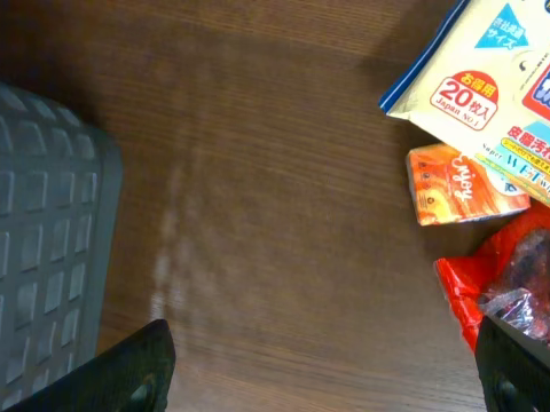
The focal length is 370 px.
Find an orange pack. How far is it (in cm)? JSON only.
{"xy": [460, 193], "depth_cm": 25.2}
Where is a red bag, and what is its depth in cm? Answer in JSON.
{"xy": [544, 276], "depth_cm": 24.5}
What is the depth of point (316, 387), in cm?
30.7
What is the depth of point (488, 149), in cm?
23.4
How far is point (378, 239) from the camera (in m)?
0.290
